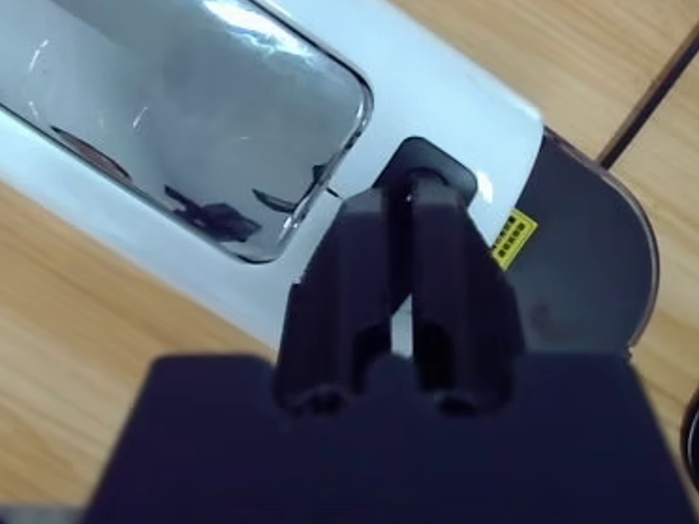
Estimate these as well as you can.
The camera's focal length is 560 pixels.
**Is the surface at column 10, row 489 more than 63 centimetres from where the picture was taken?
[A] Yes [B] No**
[B]

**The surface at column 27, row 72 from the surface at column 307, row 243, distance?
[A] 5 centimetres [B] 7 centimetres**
[B]

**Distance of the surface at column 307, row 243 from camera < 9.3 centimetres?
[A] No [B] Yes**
[A]

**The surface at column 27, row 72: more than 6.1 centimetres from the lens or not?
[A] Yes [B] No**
[A]

